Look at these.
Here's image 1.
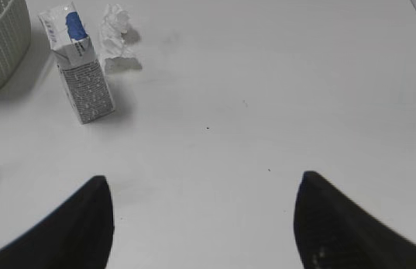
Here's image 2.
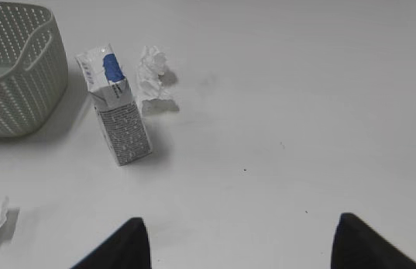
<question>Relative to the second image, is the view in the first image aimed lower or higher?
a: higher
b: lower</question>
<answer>b</answer>
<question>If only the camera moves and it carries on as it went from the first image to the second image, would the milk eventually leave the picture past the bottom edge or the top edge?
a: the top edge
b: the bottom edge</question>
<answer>b</answer>
